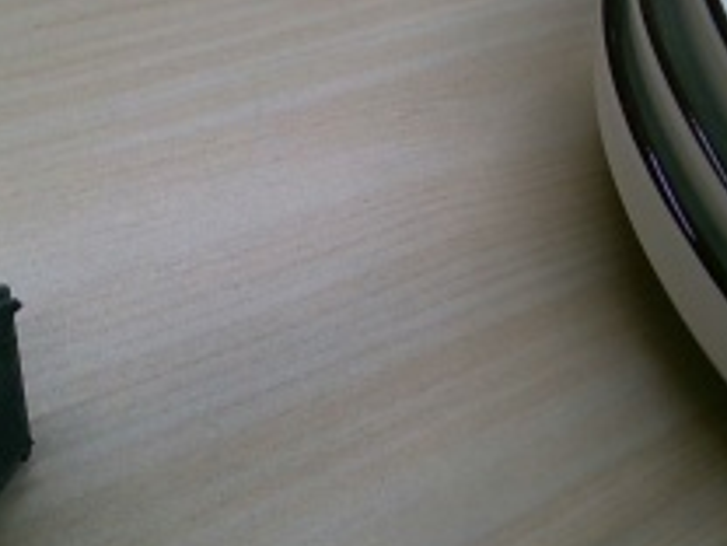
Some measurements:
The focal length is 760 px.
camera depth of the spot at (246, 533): 9.8 cm
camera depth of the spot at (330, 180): 13.4 cm
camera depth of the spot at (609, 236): 14.6 cm
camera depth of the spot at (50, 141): 12.2 cm
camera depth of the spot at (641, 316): 13.8 cm
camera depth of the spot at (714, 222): 10.3 cm
